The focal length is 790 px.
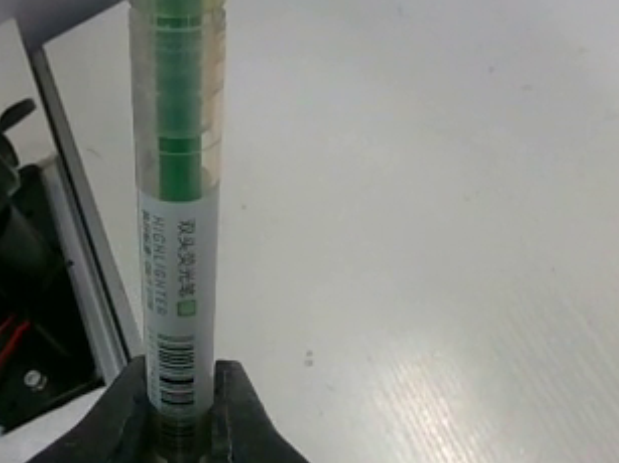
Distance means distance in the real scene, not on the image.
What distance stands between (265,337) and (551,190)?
17.3 centimetres

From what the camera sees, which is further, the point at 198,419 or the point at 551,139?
the point at 551,139

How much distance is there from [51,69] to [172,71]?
592 millimetres

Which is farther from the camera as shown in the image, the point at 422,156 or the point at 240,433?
the point at 422,156

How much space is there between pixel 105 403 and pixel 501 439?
29.1 centimetres

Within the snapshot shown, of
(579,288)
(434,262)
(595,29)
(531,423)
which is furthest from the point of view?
(595,29)

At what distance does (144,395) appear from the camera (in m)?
0.119

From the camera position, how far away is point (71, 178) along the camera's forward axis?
1.802 ft

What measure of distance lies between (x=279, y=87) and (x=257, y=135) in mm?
43

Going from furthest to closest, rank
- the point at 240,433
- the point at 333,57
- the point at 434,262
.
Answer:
the point at 333,57, the point at 434,262, the point at 240,433

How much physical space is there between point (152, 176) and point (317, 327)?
0.342m

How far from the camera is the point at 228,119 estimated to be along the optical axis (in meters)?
0.543

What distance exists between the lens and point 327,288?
442 mm

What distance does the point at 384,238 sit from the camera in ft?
1.483

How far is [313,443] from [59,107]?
35.1 cm

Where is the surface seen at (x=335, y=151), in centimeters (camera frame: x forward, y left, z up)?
(49.9, -1.5, 4.9)

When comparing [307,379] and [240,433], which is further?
[307,379]

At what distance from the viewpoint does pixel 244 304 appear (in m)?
0.449

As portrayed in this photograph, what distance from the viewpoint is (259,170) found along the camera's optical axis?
19.99 inches

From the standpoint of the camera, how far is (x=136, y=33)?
84 mm

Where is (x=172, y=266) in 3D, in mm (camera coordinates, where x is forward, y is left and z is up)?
(100, 18, -5)

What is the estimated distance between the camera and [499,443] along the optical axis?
1.210ft

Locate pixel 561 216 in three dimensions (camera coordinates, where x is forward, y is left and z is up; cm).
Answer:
(43.3, -13.1, 0.7)
